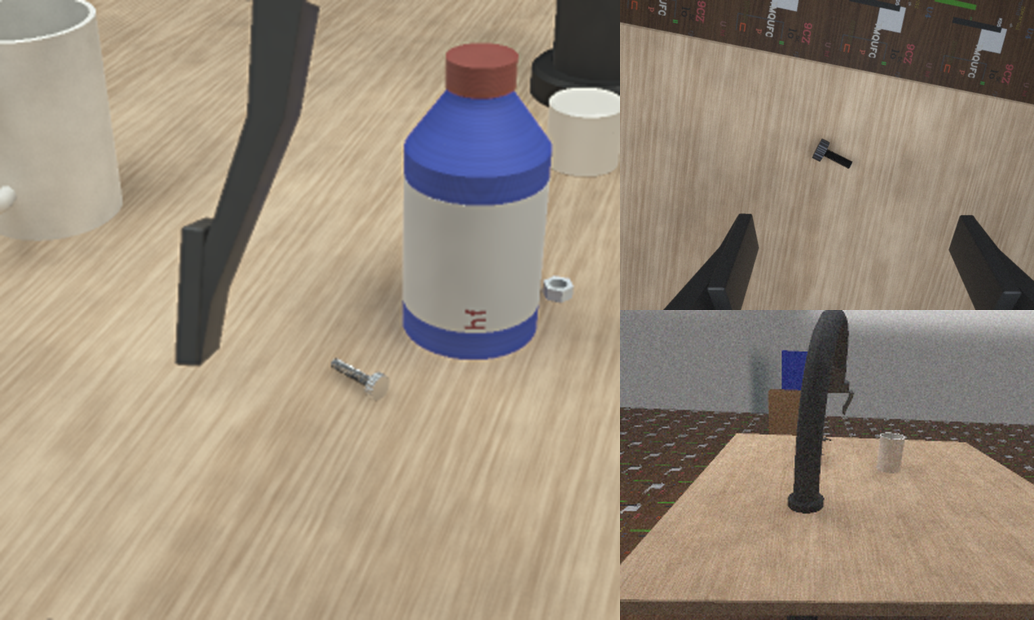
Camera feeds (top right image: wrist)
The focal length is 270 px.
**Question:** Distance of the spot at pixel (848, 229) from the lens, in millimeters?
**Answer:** Roughly 258mm.

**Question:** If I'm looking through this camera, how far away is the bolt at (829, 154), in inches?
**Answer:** It's 9.2in away.

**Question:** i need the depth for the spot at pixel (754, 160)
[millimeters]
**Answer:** Its depth is about 246mm.

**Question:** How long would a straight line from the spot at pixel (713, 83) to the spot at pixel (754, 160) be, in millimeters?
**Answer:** ~75mm

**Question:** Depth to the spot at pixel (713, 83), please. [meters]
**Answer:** It's roughly 0.234m from the lens.

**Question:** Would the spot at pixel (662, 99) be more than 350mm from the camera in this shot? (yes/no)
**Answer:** no

